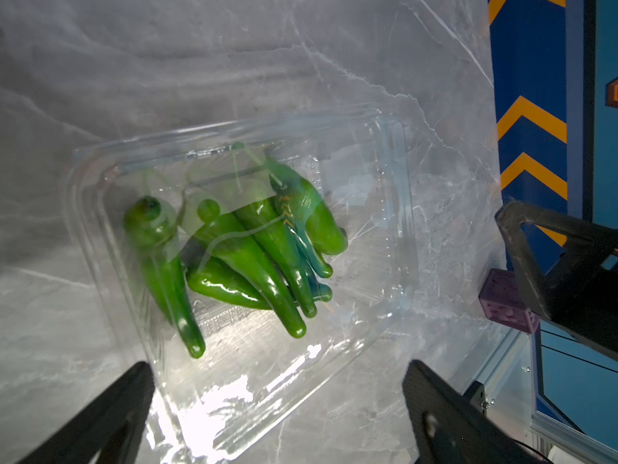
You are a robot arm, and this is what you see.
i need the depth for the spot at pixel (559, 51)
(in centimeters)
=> 39.3 cm
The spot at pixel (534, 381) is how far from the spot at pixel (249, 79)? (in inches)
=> 30.7 in
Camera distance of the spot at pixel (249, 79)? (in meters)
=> 0.173 m
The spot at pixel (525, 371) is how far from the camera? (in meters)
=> 0.569 m
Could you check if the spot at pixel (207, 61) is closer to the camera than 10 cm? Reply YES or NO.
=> NO
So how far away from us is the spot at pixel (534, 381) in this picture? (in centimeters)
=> 61.0 cm
